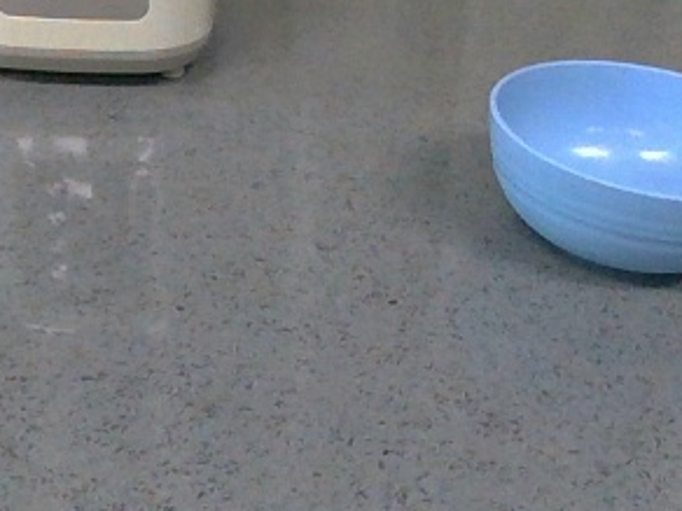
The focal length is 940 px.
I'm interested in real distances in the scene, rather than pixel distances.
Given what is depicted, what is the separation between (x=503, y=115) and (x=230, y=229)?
135mm

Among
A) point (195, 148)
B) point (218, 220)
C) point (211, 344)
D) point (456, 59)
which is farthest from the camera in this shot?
point (456, 59)

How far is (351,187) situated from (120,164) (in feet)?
0.377

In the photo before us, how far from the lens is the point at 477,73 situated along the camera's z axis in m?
0.601

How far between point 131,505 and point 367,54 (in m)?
0.403

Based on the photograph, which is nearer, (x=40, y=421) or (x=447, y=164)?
(x=40, y=421)

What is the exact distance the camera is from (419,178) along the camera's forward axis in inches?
18.54

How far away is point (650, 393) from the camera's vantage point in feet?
1.150

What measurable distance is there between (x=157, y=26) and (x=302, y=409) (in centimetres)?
27.6

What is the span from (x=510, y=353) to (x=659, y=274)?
0.097 meters

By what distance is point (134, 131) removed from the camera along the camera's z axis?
0.486 metres

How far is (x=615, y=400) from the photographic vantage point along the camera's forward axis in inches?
13.56

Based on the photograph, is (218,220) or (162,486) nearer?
(162,486)

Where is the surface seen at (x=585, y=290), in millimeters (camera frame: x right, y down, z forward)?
(100, 15, 401)

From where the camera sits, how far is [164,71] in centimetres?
53.2

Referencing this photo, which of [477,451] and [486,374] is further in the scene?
[486,374]

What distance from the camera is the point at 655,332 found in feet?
1.256

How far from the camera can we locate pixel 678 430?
33.5 cm

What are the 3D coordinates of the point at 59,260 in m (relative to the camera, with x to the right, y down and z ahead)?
(-0.118, 0.002, 0.381)

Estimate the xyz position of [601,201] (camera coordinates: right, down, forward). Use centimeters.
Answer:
(9.8, -2.0, 36.8)

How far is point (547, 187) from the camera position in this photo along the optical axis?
38.0cm

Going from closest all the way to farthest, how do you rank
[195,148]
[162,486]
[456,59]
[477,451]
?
[162,486]
[477,451]
[195,148]
[456,59]

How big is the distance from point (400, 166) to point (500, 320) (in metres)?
0.128
